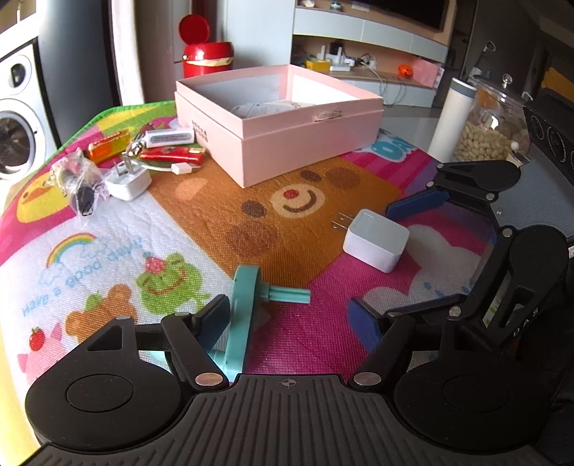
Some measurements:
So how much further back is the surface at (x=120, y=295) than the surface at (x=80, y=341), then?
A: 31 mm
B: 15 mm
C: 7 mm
A
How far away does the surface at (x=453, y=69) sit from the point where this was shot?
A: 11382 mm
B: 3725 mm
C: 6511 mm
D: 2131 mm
D
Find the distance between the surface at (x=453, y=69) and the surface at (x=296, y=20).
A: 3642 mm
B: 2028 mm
B
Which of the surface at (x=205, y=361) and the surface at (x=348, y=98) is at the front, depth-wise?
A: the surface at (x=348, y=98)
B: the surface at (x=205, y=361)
B
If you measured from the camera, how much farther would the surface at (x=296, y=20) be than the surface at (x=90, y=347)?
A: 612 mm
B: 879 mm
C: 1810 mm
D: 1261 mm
D
